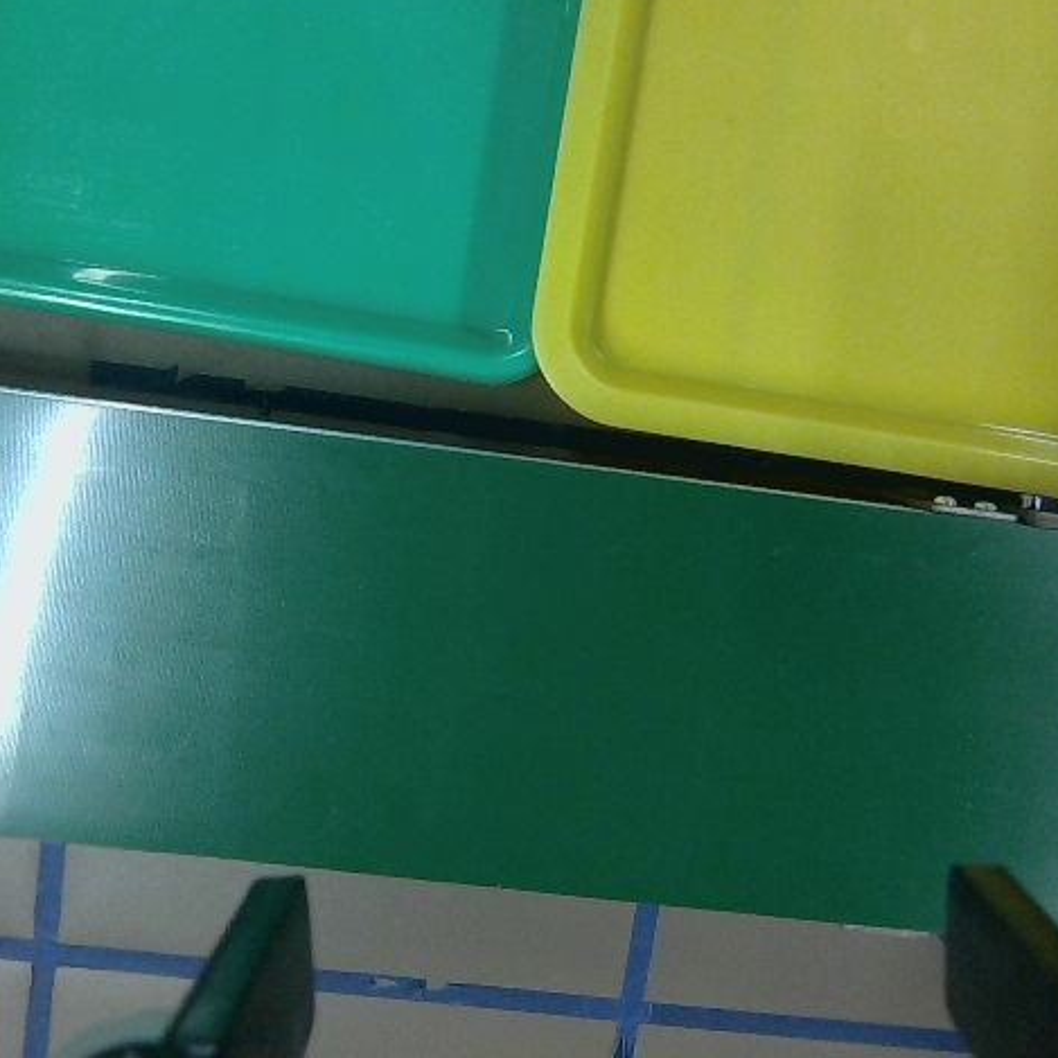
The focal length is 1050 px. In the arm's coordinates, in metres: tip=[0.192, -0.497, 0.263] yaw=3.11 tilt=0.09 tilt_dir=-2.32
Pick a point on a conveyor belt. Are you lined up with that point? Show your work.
Conveyor belt: pixel (497, 653)
Going straight down, the gripper lands at: (548, 660)
Error right in the image ≈ -0.017 m
Error up in the image ≈ 0.002 m
Image right, in the arm's axes = (cos(yaw), sin(yaw)) = (cos(3.11), sin(3.11)) = (-1.000, 0.032)
Image up, in the arm's axes = (-sin(yaw), cos(yaw)) = (-0.032, -1.000)
Move = error right × image right + error up × image up = -0.017 × (-1.000, 0.032) + 0.002 × (-0.032, -1.000) = (0.017, -0.003) m
Goal = tip + move = (0.192, -0.497) + (0.017, -0.003) = (0.209, -0.500) m
Length of the move = √(0.017² + (-0.003)²) = 0.017 m
Lined up (within 0.02 m)? 0.017 < 0.02, so yes
